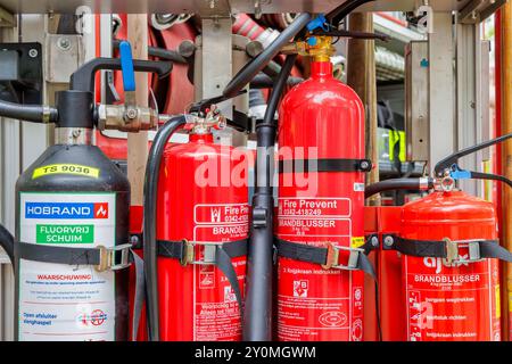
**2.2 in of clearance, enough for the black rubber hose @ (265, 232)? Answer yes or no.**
Yes.

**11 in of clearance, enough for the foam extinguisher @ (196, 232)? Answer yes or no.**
Yes.

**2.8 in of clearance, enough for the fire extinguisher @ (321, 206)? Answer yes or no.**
No.

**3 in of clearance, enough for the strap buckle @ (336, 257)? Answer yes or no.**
Yes.

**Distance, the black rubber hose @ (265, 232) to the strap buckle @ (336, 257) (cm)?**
Approximately 13.9 cm.

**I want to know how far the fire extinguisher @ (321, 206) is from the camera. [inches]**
Approximately 59.3 in.

